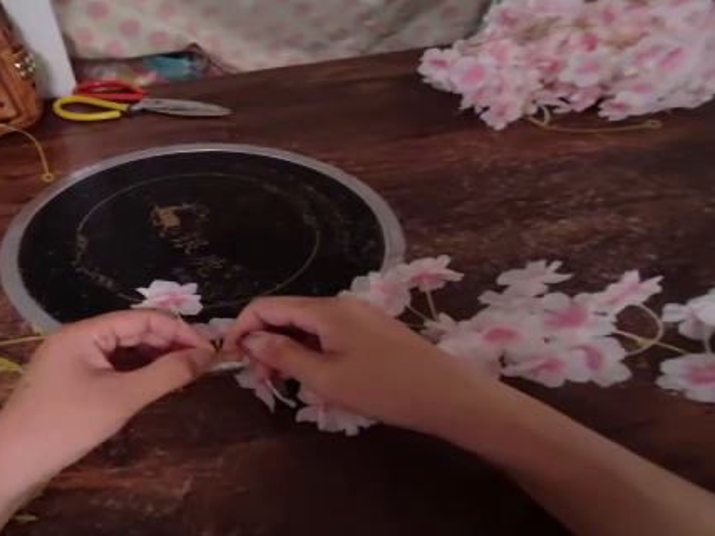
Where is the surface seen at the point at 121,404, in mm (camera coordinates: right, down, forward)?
(-108, 87, 228)

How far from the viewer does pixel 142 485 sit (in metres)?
0.257

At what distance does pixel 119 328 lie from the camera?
25.5cm

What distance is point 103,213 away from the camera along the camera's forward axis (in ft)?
1.330

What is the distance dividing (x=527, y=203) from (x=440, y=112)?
18.0 cm

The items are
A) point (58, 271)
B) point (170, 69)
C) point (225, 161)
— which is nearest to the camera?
point (58, 271)

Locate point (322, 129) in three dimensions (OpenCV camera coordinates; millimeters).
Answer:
(-36, -185, 544)

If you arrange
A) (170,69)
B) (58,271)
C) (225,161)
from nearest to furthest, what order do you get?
(58,271), (225,161), (170,69)

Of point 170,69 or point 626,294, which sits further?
point 170,69

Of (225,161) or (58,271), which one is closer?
(58,271)

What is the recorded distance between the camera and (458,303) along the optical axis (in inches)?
16.06

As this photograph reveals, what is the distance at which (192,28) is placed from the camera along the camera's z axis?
2.214ft

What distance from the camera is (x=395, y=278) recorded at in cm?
36.5

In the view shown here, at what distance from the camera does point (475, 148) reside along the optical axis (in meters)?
0.541

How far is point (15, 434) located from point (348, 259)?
0.275 meters

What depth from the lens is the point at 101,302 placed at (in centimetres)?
34.2

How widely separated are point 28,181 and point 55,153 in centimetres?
6.1

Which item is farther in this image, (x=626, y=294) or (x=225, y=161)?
(x=225, y=161)

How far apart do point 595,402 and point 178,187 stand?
350 mm

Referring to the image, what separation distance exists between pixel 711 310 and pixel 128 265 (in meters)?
0.360

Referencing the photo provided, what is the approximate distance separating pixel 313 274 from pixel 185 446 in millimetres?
180

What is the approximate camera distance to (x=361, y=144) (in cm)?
53.0

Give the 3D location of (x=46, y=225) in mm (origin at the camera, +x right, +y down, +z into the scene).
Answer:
(-253, -48, 384)
